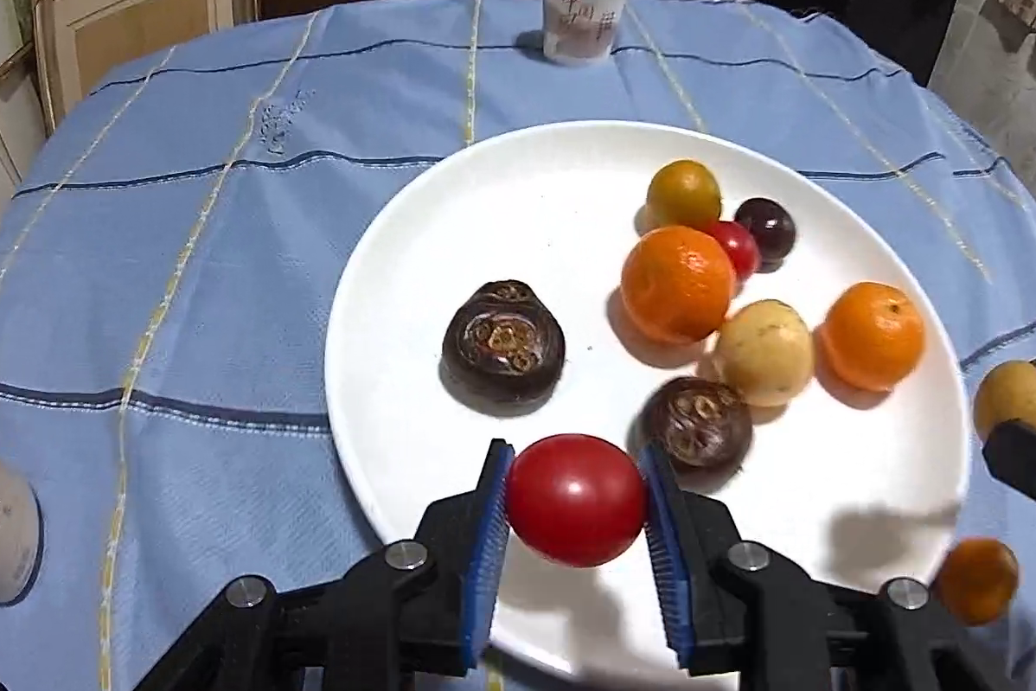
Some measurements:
The span of the orange at column 675, row 276 from edge to edge is 0.04 m.
Between the white plate and the small brown-yellow fruit at column 1016, row 389, the one that comes first in depth is the small brown-yellow fruit.
